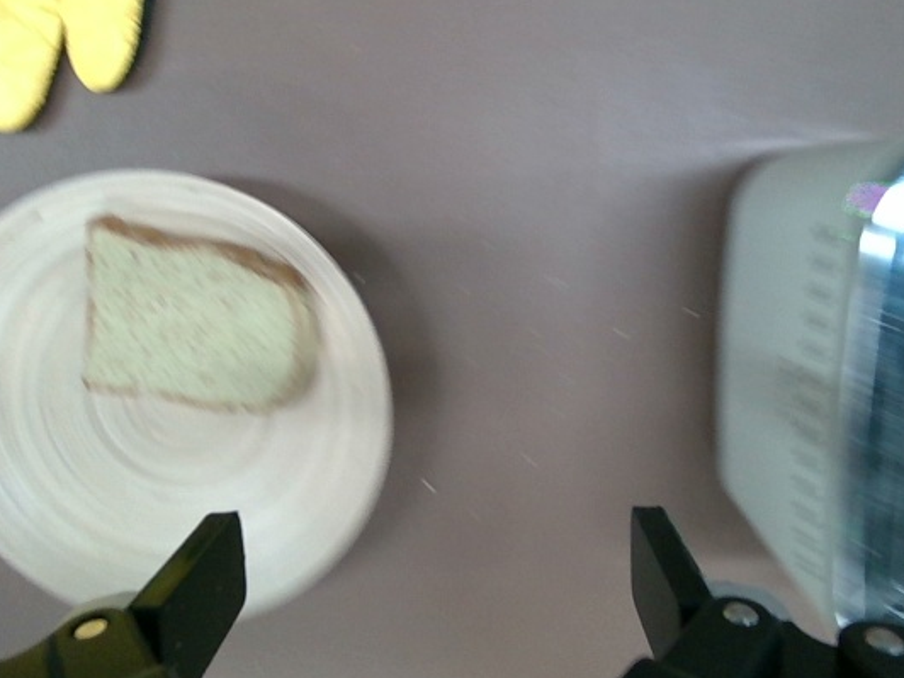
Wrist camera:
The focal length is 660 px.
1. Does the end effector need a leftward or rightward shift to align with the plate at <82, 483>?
left
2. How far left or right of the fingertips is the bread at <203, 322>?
left 16.8 cm
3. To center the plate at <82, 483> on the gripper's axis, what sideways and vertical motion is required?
left 26.3 cm / down 11.3 cm
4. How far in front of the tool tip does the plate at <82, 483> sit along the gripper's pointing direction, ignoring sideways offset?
~27.9 cm
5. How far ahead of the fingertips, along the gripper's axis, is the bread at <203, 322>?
~26.6 cm
